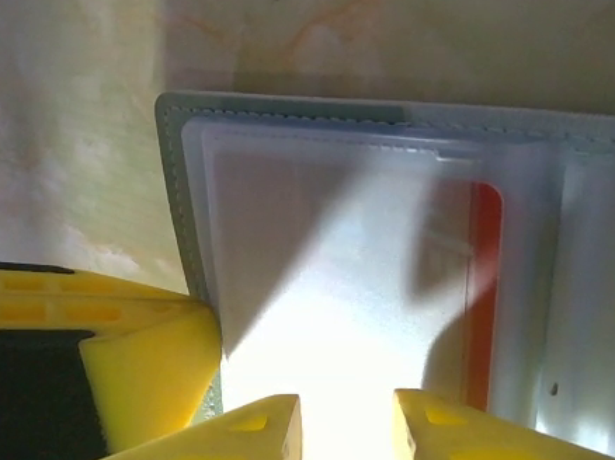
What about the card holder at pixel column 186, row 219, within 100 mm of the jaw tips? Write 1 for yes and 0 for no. 1
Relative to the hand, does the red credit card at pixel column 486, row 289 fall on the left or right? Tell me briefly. Right, judging by the image.
